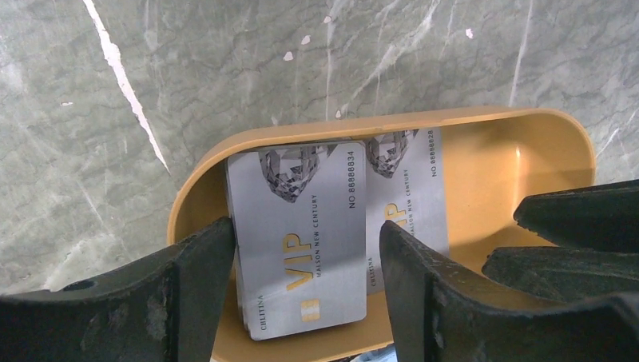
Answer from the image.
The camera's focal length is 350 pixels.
* **the spot at (580, 292) distance to camera:** 9.9 cm
* **depth reading for the spot at (319, 146):** 13.7 cm
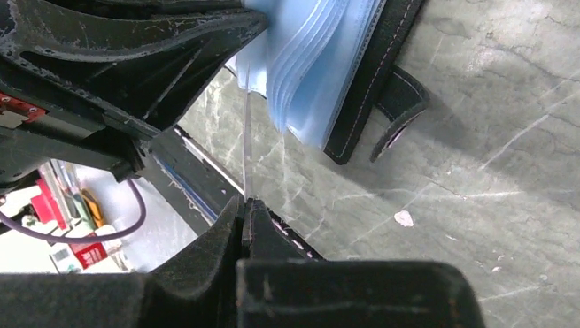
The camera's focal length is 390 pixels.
* **the spot at (182, 5) distance to camera:** 16.1 cm
* **depth reading for the spot at (496, 101):** 13.9 cm
